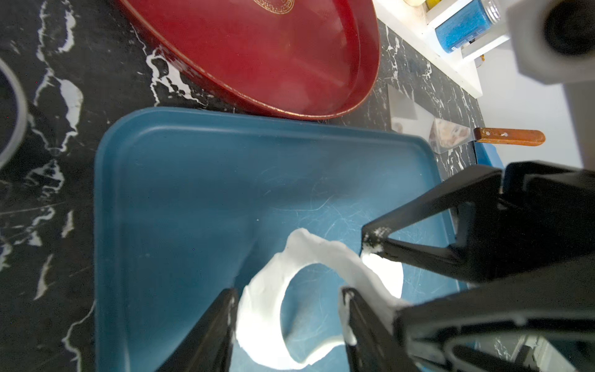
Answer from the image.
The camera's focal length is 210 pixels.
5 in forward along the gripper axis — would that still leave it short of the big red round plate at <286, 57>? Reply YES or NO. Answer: YES
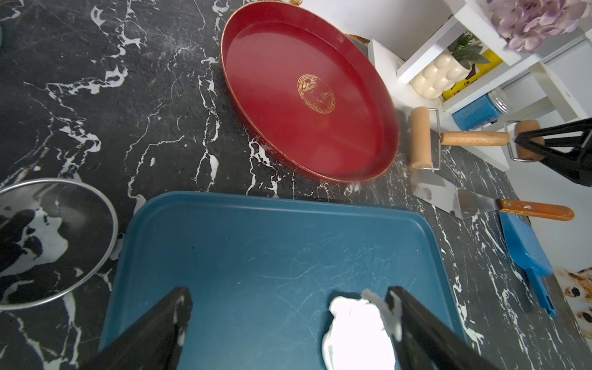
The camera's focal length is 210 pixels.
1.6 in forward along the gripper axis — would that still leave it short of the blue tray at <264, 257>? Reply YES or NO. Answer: YES
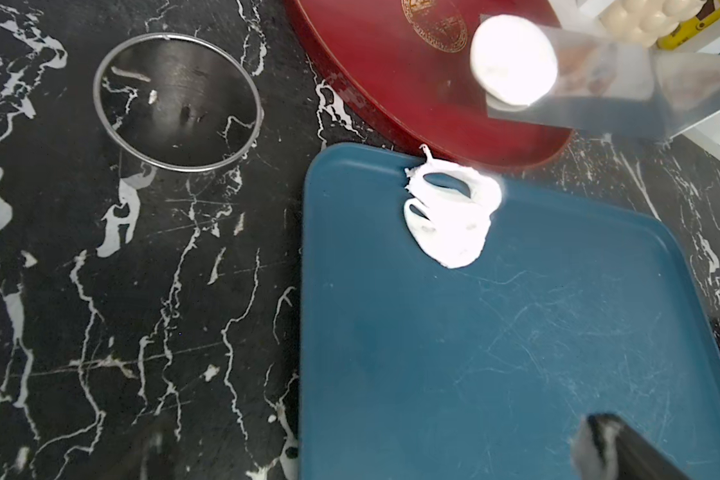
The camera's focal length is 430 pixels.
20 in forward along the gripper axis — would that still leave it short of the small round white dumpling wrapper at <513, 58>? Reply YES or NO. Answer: NO
